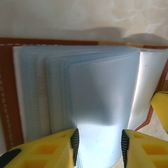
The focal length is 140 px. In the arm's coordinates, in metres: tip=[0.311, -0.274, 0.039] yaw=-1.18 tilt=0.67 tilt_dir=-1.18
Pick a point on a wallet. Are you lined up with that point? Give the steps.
Wallet: at (1, 91)
Spot straight below the gripper: (93, 128)
Error right in the image ≈ -0.045 m
Error up in the image ≈ 0.039 m
Image right, in the arm's axes = (cos(yaw), sin(yaw)) = (cos(-1.18), sin(-1.18)) = (0.381, -0.925)
Image up, in the arm's axes = (-sin(yaw), cos(yaw)) = (0.925, 0.381)
Move = error right × image right + error up × image up = -0.045 × (0.381, -0.925) + 0.039 × (0.925, 0.381) = (0.019, 0.056) m
New position = tip + move = (0.311, -0.274) + (0.019, 0.056) = (0.330, -0.218) m
Distance to move = √(0.019² + 0.056²) = 0.059 m
Lined up (within 0.02 m)? 0.059 ≥ 0.02, so no
